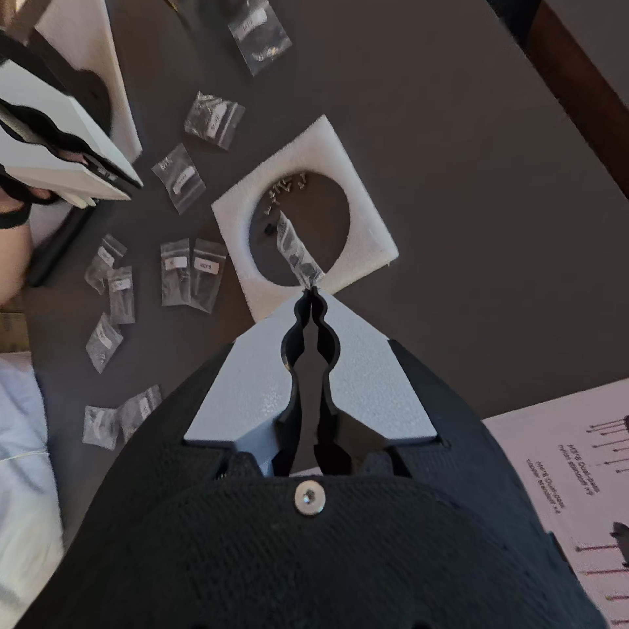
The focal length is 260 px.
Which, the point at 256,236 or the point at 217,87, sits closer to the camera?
the point at 256,236

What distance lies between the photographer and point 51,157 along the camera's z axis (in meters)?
0.16

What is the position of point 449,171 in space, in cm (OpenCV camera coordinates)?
(8.6, -9.2, 16.9)

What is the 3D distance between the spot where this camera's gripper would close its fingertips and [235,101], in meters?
0.21

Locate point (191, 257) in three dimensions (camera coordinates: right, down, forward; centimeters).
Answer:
(-11.6, -5.4, 24.9)

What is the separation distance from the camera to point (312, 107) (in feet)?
0.69

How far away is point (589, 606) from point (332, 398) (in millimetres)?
55

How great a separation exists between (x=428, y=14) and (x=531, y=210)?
0.15 meters

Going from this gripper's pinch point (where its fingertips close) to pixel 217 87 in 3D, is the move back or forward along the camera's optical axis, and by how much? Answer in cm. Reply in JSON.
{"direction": "forward", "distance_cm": 9.4}

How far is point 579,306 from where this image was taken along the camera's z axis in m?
0.14

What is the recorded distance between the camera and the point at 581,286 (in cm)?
14.1

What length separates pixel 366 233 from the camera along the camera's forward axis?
17.5cm

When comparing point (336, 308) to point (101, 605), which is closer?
point (101, 605)

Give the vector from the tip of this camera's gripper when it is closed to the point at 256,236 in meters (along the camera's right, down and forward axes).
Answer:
(-0.047, -0.053, 0.070)

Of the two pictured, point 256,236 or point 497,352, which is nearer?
point 497,352

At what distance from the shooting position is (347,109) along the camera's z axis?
19.7 cm

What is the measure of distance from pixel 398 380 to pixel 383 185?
0.504 ft

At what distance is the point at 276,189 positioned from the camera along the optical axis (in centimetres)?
21.5

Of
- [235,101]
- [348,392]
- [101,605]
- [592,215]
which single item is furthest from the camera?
[235,101]

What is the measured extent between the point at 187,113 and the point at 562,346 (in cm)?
35.7

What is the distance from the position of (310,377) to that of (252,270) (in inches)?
3.78

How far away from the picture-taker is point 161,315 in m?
0.26

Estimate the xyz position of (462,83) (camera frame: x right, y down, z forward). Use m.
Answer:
(0.094, -0.148, 0.169)

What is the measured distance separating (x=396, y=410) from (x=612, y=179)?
0.591 feet

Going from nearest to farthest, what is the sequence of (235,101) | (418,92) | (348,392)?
(348,392)
(418,92)
(235,101)

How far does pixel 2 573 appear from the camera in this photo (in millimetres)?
260

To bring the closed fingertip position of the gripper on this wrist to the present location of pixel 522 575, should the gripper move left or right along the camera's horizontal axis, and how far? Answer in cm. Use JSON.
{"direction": "right", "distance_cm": 3.4}
